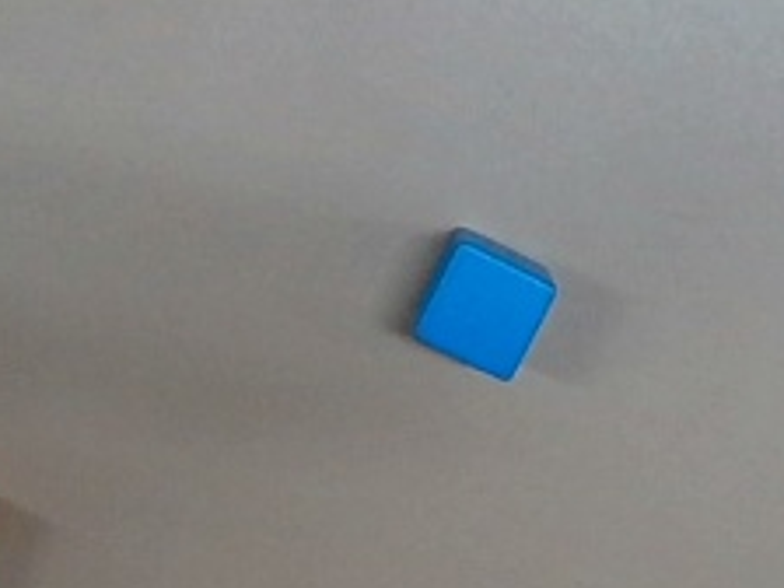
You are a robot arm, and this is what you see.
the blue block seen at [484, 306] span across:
5 cm.
